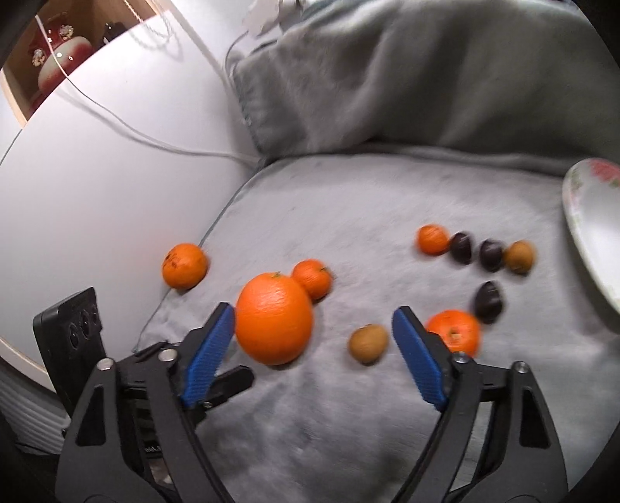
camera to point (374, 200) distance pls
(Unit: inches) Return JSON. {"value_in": 9.8}
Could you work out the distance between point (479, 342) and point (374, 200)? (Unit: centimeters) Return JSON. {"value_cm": 17.9}
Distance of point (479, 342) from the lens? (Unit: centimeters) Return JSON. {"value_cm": 10.9}
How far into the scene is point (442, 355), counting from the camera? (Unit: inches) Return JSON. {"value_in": 2.8}
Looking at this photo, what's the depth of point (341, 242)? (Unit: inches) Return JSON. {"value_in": 9.4}
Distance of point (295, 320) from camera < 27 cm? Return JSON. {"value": true}
